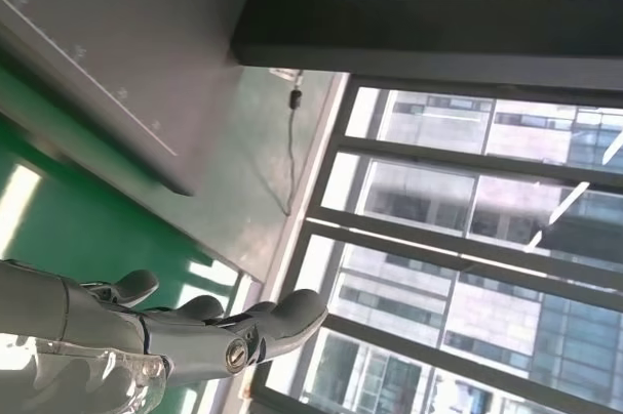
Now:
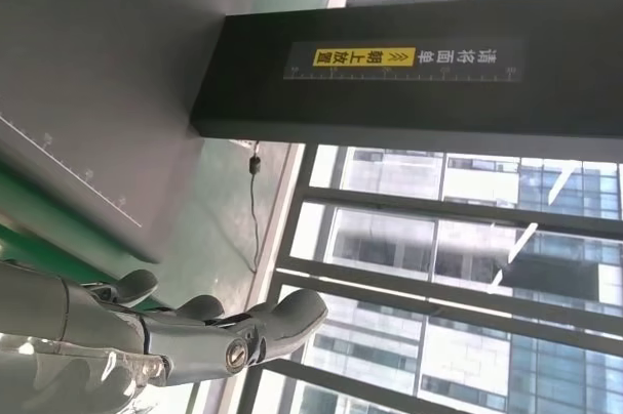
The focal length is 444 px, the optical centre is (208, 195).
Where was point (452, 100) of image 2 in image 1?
[529, 22]
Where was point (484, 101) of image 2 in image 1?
[570, 23]
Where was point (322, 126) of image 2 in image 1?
[377, 52]
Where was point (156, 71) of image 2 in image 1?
out of view
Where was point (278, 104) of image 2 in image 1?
[327, 27]
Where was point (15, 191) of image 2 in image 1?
[47, 108]
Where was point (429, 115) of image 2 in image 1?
[501, 39]
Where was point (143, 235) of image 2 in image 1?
[177, 164]
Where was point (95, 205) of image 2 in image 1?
[130, 128]
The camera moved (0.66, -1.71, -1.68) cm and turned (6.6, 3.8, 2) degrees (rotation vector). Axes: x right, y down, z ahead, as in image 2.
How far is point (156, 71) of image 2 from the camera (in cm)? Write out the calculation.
In image 1: out of view, so can't triangulate
Depth ≈ 38.1 cm
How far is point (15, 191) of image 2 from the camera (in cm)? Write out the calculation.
In image 1: (47, 108)
Lens distortion: small
With the camera's turn undone = (47, 108) rotated by (-6.6, -3.8, -2) degrees = (13, 165)
Parallax in y = 165 - 191 = -26 px
Pixels from centre = 165 - 195 = -30 px
Depth = (focal length * move down - pixels from centre * move ahead) / parallax = (444 * (-1.71) - (-30) * (-1.68)) / (-26) = (-759.24 - 50.4) / (-26) = -809.64 / (-26) = 31.1 cm
